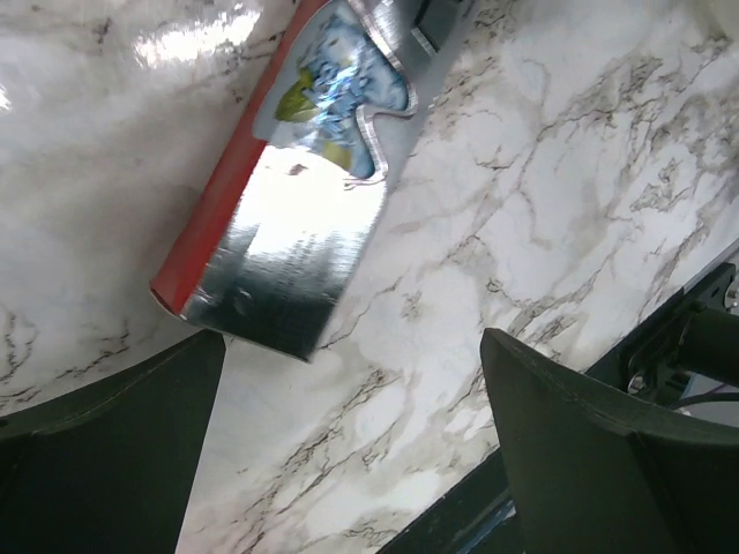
- Please compute the straight-line distance between the point at 550,283 and the point at 209,36. (Unit: cm) Round it.
= 24
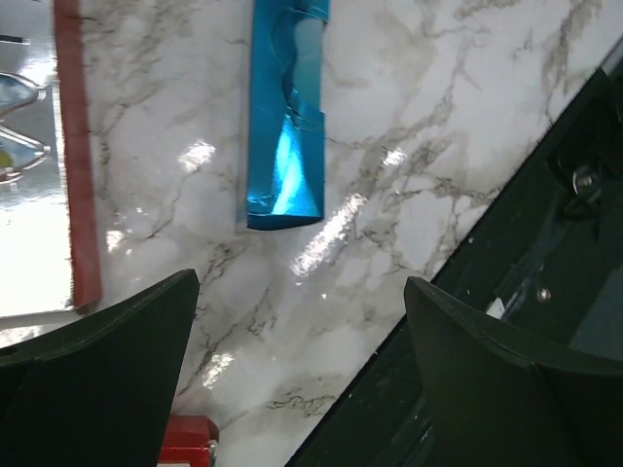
- Please compute the straight-line distance between the point at 428,26 and the point at 294,29. (Unit: cm) Round it.
= 13
